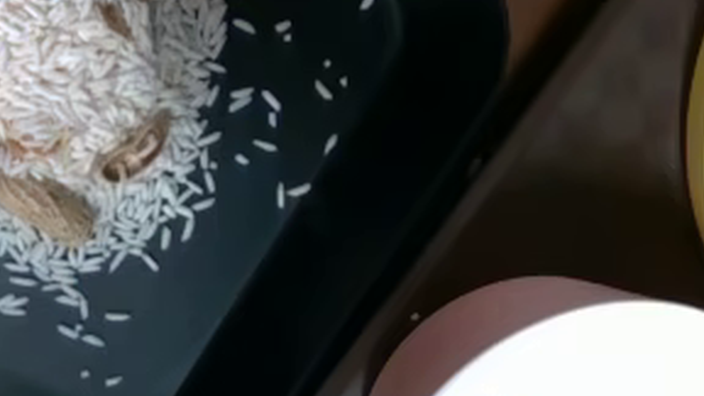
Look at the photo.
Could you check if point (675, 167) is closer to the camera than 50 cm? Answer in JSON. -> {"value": true}
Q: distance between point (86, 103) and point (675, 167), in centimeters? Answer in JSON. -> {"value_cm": 17.0}
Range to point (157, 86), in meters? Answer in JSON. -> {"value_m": 0.193}
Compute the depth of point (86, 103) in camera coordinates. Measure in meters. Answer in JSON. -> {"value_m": 0.185}
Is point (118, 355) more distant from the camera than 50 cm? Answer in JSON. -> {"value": false}
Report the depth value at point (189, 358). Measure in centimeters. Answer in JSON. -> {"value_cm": 22.3}
